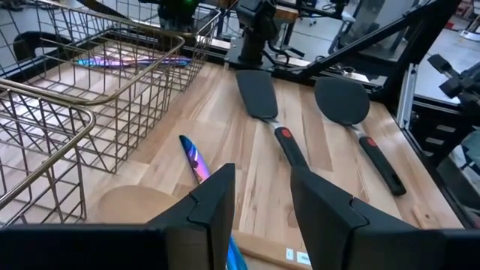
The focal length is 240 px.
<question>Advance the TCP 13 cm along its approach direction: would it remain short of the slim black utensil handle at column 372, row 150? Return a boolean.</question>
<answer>True</answer>
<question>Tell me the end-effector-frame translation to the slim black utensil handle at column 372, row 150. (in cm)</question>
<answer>22.2 to the right, 11.1 down, 30.1 forward</answer>
